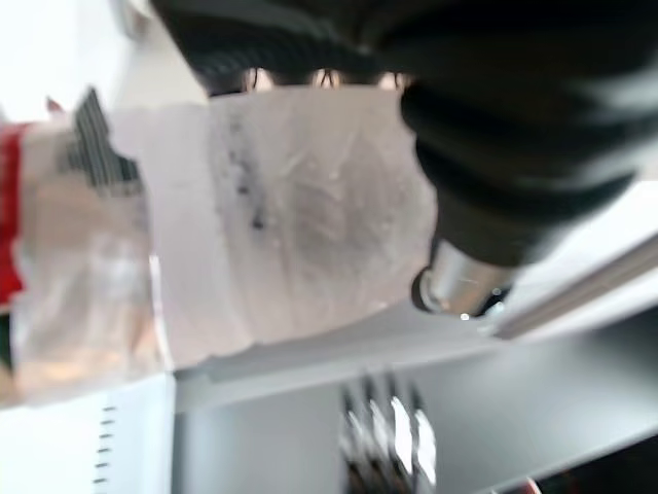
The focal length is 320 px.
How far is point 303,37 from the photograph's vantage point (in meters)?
0.088

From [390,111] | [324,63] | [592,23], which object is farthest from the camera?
[390,111]

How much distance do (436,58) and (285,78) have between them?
7.7 centimetres

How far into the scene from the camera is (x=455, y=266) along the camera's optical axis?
4.40 inches

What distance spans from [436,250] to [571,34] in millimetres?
73

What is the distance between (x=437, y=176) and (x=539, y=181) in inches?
0.93

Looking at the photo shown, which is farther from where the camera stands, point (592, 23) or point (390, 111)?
point (390, 111)

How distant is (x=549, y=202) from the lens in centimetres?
7.1

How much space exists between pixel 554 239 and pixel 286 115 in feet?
0.396

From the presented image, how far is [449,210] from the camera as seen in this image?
0.088 metres

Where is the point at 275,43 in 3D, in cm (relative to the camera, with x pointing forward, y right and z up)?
(9.1, -1.7, 6.3)

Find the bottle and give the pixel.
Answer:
(238, 216)

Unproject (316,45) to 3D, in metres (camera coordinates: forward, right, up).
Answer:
(0.092, -0.006, 0.062)

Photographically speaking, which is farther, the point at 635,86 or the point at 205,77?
the point at 205,77

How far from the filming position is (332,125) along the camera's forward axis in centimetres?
14.6

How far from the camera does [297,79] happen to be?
11.5 cm

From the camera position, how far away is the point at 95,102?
0.130 m

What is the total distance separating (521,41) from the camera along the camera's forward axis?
48mm
